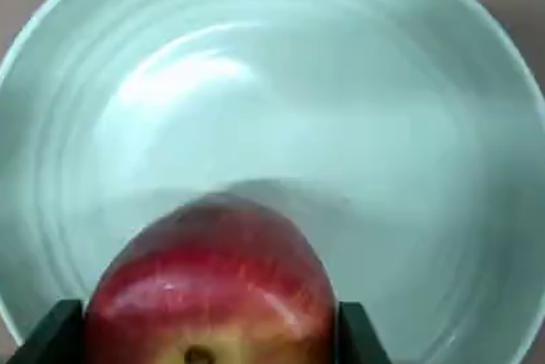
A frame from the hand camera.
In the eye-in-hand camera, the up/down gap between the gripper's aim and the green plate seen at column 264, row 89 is 6.8 centimeters up.
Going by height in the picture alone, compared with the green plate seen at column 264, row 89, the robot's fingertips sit lower.
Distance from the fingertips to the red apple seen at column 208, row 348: 3.2 centimeters.
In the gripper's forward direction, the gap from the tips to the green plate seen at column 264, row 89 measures 3.7 centimeters.
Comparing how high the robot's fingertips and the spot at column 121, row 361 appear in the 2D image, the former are higher.
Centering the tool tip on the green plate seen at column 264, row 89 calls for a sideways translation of 1.7 centimeters right.
